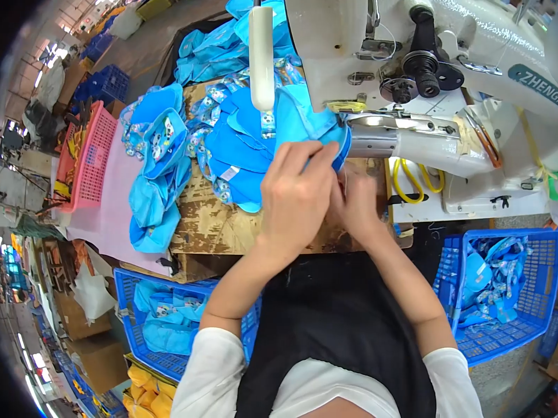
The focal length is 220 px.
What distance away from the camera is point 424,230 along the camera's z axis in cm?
49.6

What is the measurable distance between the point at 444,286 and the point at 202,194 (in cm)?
80.5

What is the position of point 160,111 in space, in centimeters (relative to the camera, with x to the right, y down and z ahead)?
(-39.3, -31.1, 56.4)

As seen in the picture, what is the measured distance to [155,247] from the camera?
52.9 centimetres

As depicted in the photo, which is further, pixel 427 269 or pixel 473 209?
pixel 427 269

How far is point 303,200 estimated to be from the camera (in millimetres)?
200

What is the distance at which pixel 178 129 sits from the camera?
47.4 cm

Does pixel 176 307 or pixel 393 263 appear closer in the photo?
pixel 393 263

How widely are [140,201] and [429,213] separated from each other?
0.75 m

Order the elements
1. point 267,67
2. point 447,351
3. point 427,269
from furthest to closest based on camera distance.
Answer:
point 427,269 > point 447,351 > point 267,67

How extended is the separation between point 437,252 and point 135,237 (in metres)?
0.90

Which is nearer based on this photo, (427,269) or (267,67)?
(267,67)

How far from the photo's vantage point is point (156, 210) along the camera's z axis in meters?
0.52

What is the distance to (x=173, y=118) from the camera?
484 mm

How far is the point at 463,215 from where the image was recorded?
336 millimetres

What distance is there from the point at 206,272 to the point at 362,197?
0.57 metres

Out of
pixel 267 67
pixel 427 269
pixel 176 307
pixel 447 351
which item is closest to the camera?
pixel 267 67

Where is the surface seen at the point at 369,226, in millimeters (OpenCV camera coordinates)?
(126, 25, 281)

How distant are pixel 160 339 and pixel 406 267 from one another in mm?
1027

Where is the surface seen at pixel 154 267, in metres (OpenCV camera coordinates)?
(-0.412, 0.187, 0.597)

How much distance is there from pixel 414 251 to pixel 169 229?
67.2cm

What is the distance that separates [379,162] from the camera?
47.5cm

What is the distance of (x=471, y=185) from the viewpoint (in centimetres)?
25.0
